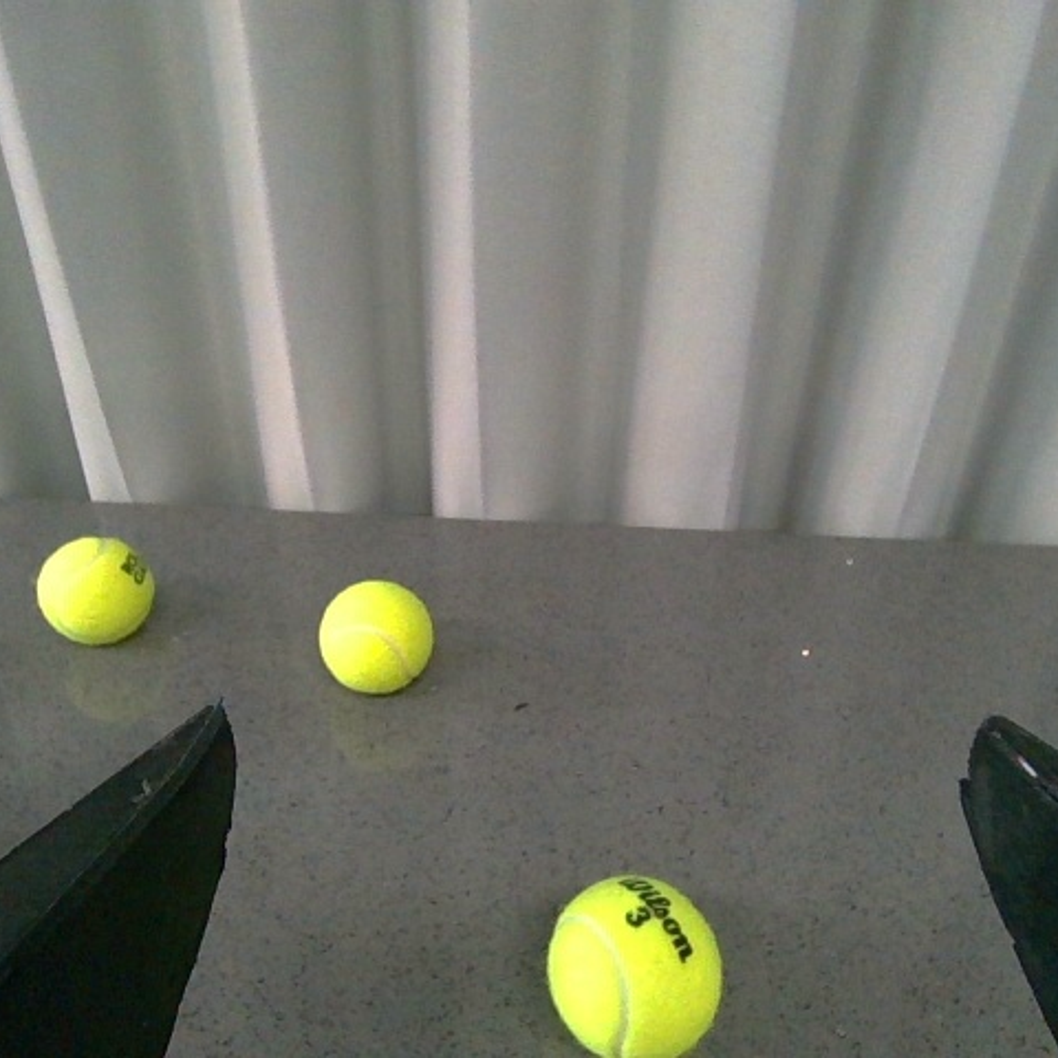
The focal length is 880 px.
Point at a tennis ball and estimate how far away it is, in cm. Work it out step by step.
Position in the image: (633, 964)
Endpoints: (547, 966), (721, 966)
Span in the image = 721 - 547 = 174 px
Actual span: about 6.6 cm
Distance from the camera = focal length * actual span / span in the image = 880 * 6.6 / 174 = 33.4 cm
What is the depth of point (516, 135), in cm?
58.3
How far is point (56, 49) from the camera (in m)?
0.571
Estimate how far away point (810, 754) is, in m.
0.498
